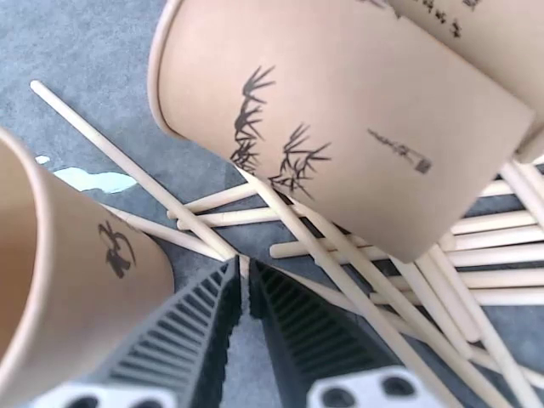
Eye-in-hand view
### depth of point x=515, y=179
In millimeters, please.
The camera is 135mm from point x=515, y=179.

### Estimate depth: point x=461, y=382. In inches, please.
Roughly 5.1in.

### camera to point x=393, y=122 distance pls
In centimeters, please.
It's about 9.3cm away.

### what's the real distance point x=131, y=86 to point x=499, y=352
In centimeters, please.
About 17.8cm apart.

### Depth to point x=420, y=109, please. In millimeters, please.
Looks like 92mm.

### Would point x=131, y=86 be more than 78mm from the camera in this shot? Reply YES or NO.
YES

